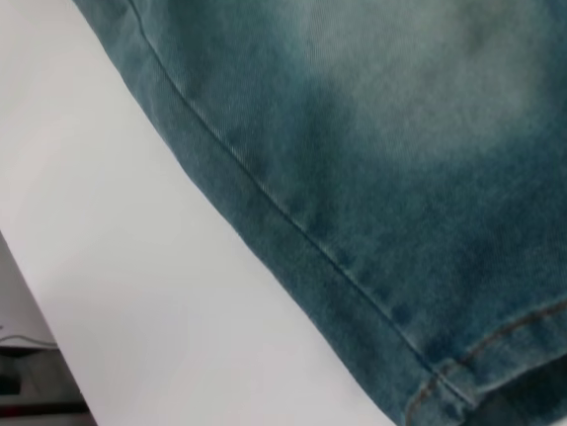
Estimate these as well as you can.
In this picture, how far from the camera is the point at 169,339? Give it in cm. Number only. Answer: 29.0
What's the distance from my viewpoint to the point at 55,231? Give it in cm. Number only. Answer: 34.3
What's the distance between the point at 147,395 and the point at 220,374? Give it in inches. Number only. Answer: 1.6
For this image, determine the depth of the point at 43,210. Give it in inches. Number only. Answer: 13.8
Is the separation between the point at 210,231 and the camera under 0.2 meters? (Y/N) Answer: N
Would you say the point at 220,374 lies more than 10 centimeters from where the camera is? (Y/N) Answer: Y
